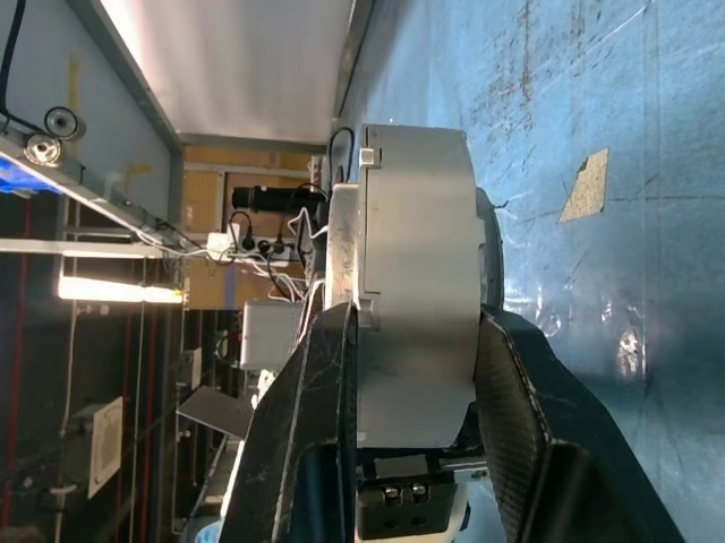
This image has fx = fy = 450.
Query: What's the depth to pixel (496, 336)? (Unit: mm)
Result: It's 80 millimetres away.
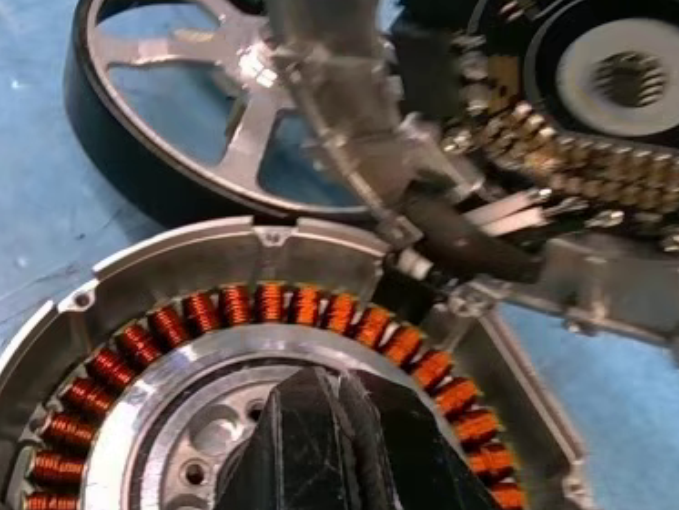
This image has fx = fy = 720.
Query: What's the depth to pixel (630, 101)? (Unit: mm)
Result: It's 90 millimetres away.
